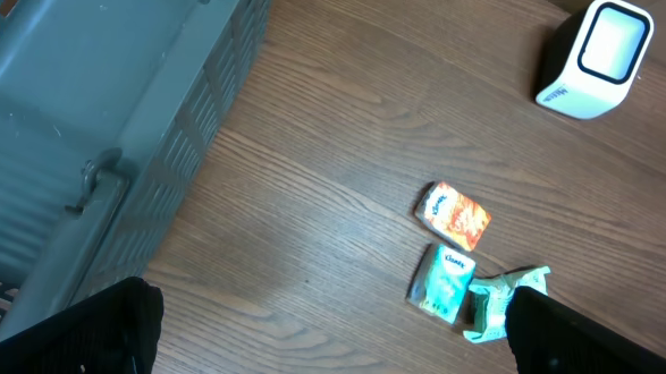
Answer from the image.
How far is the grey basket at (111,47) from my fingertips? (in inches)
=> Approx. 16.4 inches
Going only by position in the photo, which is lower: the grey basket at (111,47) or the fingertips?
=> The fingertips
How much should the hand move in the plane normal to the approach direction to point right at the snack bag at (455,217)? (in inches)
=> Right 5.6 inches; down 6.3 inches
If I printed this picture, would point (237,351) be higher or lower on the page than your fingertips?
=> Lower
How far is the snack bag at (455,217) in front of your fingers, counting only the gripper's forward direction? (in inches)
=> Approx. 11.2 inches
